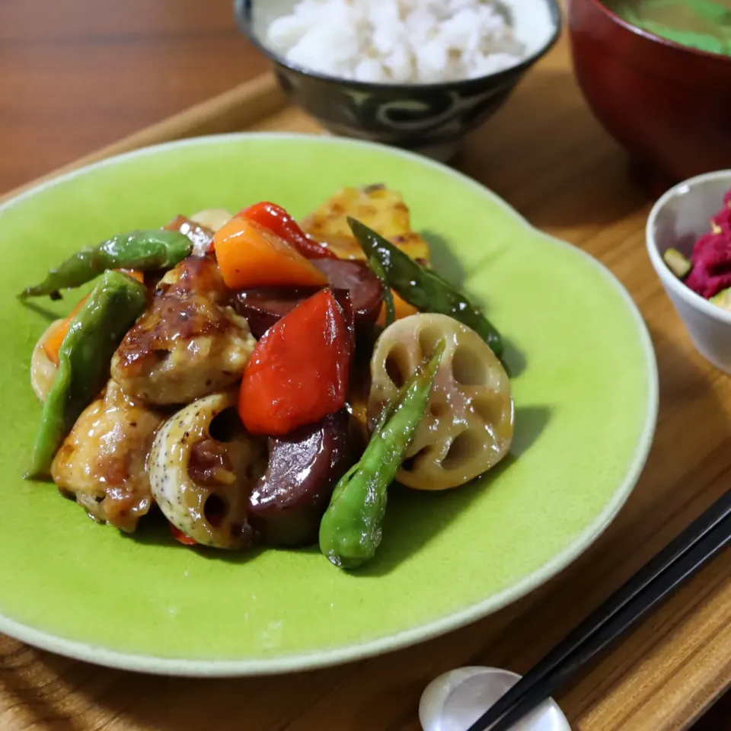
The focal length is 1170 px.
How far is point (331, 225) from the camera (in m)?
0.468
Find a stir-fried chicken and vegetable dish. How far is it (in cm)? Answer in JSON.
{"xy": [268, 376], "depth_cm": 37.8}
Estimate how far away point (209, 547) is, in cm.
37.6
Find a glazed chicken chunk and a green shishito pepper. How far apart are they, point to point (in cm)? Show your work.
Glazed chicken chunk: at (184, 339), depth ≈ 37.7 cm
Green shishito pepper: at (375, 475), depth ≈ 36.7 cm
Offset across the image ≈ 7.5 cm
Depth offset = 37.7 − 36.7 = 1.0 cm
Distance = √(offset across the image² + depth offset²) = √(7.5² + 1.0²) = 7.6 cm
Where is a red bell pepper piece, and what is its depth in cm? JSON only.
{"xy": [299, 368], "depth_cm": 38.0}
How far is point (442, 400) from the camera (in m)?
0.396
